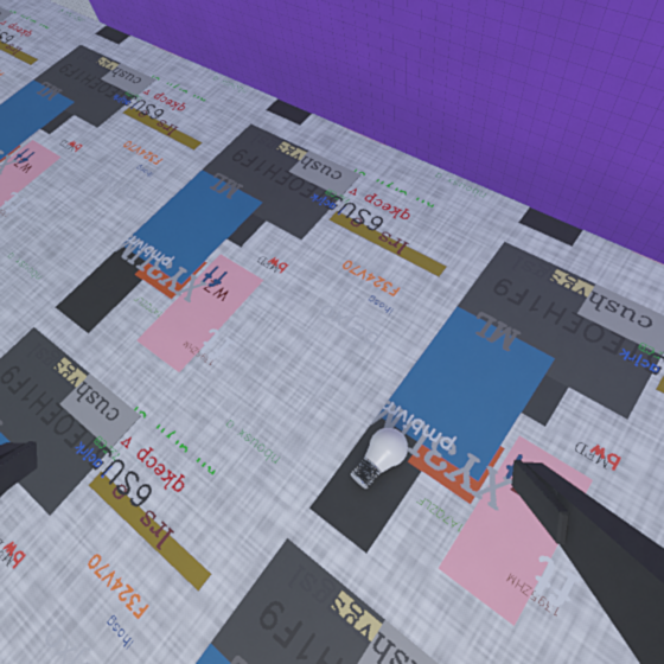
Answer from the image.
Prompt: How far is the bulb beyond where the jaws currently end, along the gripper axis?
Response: 20 cm

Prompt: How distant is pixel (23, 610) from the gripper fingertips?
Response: 31 cm

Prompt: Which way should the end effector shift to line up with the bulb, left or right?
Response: right

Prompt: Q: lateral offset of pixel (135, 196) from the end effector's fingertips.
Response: left by 17 cm

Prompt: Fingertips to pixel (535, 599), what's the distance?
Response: 25 cm

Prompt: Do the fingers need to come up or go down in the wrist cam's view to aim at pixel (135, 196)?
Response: up

